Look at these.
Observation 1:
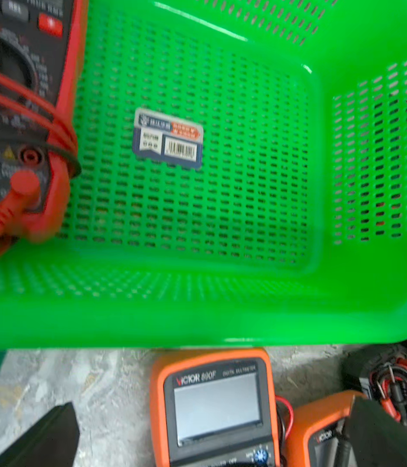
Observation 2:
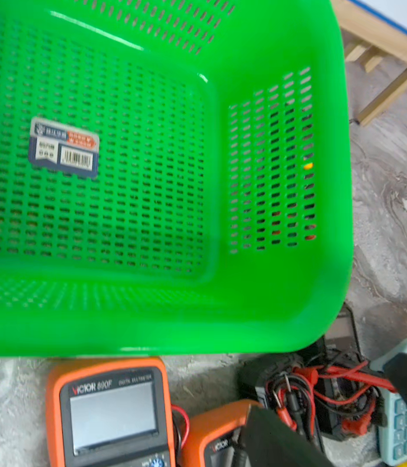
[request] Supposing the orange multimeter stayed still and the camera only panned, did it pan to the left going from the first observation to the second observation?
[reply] No.
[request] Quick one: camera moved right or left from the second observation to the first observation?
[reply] Left.
